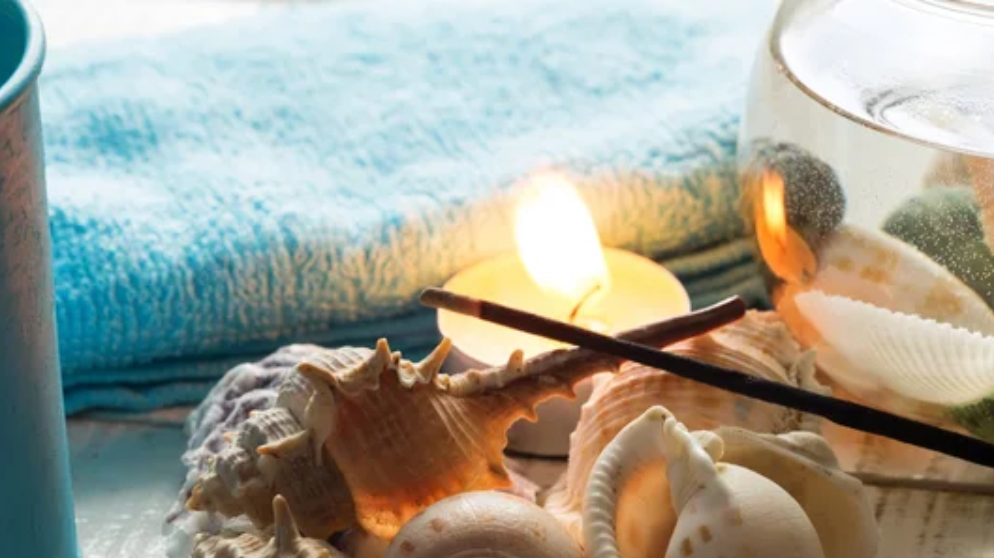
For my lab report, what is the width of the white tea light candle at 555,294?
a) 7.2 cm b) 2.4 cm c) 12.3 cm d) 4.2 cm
d

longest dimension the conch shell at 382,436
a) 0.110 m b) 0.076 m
b

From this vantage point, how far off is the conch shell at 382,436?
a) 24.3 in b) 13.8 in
b

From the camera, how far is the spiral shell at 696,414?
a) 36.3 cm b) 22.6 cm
a

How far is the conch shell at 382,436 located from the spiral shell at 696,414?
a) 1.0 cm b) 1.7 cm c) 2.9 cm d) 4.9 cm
d

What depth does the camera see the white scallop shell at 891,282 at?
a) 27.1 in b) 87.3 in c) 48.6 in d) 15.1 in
d

